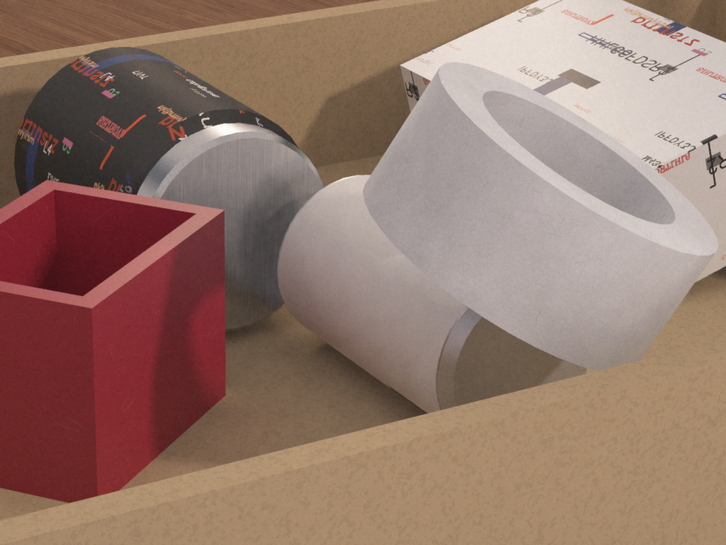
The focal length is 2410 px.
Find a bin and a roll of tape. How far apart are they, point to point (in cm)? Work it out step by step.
Bin: at (108, 343), depth ≈ 79.9 cm
Roll of tape: at (537, 220), depth ≈ 75.1 cm
Offset in the image plane ≈ 14.4 cm
Depth offset = 79.9 − 75.1 = 4.8 cm
Total distance = √(offset in the image plane² + depth offset²) = √(14.4² + 4.8²) = 15.2 cm
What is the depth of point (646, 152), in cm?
96.7
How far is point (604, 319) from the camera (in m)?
0.767
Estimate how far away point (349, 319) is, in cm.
87.9
